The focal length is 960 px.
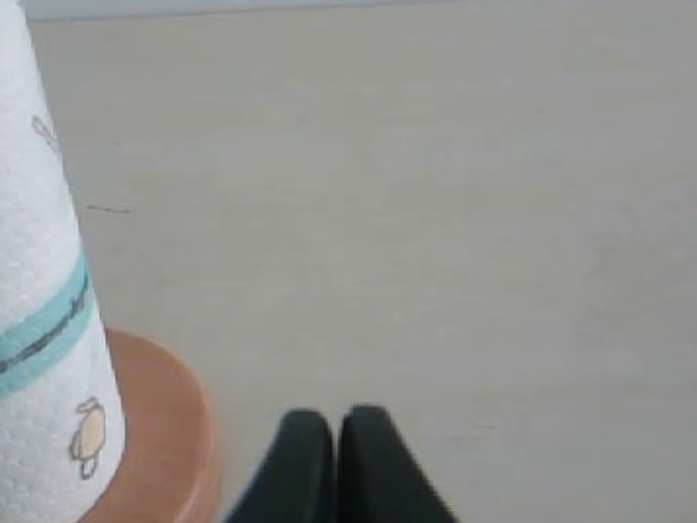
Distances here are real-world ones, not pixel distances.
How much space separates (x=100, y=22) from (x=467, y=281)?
0.389m

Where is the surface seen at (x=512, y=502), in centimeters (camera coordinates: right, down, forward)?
(5.5, 8.1, 33.0)

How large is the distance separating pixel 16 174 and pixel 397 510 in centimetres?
16.3

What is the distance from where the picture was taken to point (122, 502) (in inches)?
12.04

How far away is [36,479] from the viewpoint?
27.5 cm

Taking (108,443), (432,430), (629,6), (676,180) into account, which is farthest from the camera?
(629,6)

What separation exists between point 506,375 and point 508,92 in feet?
0.789

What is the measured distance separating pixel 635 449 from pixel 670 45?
34.3cm

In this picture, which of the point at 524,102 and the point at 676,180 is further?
the point at 524,102

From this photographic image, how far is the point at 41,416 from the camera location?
0.265 metres

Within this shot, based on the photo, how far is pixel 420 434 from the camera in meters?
0.356

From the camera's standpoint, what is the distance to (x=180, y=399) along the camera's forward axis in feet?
1.118

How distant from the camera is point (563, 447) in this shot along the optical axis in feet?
1.139

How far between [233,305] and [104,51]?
0.296 meters

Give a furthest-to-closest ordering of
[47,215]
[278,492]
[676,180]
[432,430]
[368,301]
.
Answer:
1. [676,180]
2. [368,301]
3. [432,430]
4. [47,215]
5. [278,492]

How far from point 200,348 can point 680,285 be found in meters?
0.206

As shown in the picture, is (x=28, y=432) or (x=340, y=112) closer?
(x=28, y=432)

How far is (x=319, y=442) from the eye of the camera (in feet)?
0.348

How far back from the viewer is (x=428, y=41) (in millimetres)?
630

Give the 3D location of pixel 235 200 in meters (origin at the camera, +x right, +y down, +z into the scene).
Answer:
(-0.058, -0.031, 0.488)

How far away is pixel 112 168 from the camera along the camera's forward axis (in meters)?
0.519

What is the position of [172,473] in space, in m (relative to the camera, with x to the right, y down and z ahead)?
(-0.057, 0.068, 0.314)

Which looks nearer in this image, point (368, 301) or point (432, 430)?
point (432, 430)
